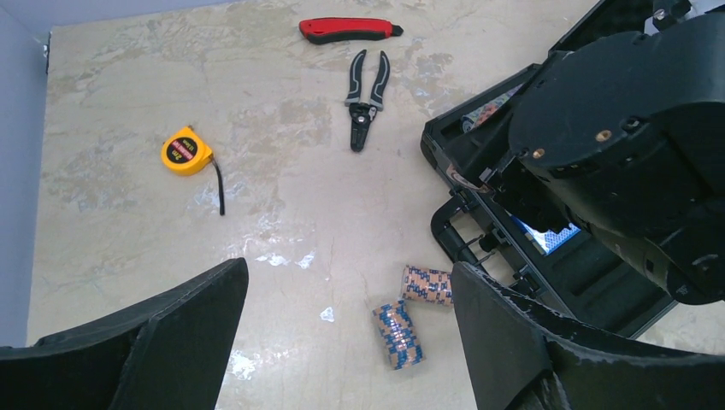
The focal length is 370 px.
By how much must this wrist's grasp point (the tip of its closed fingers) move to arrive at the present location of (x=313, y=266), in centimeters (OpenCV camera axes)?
(-5.9, 5.0, 30.6)

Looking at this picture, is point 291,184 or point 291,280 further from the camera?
point 291,184

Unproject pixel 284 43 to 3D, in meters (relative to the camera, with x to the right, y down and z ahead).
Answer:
(-0.130, -0.255, 0.576)

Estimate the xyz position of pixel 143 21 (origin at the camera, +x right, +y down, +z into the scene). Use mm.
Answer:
(-359, -297, 585)

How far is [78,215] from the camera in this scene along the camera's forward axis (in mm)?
468

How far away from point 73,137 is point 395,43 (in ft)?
1.601

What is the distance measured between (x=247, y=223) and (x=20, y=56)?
43.6cm

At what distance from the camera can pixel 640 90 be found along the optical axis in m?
0.110

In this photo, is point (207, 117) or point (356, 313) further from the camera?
point (207, 117)

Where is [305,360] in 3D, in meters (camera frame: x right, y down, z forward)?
(-0.070, 0.174, 0.417)

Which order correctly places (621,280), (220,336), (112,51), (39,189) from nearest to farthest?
(220,336) < (621,280) < (39,189) < (112,51)

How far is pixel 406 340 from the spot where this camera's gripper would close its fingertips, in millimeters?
273

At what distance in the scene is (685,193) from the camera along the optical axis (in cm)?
12.5

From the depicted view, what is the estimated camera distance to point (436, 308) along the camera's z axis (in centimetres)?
44.1

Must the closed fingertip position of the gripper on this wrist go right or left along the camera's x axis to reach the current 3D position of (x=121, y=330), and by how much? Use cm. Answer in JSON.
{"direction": "left", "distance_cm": 4.3}

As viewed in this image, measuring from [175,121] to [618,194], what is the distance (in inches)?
21.52

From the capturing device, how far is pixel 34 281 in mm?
438

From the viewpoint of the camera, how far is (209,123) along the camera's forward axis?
0.522 m

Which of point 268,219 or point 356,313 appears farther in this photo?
point 268,219

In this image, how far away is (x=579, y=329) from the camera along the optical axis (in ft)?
0.265

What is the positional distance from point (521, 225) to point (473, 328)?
1.089 feet

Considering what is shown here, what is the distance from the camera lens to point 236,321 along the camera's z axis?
0.134m

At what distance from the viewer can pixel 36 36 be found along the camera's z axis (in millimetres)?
571

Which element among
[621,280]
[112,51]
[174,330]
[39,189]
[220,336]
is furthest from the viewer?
[112,51]

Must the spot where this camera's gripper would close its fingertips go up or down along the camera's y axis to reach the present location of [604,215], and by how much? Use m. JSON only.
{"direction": "up", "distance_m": 0.021}

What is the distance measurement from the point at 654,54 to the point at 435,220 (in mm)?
355

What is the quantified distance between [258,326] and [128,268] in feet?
0.584
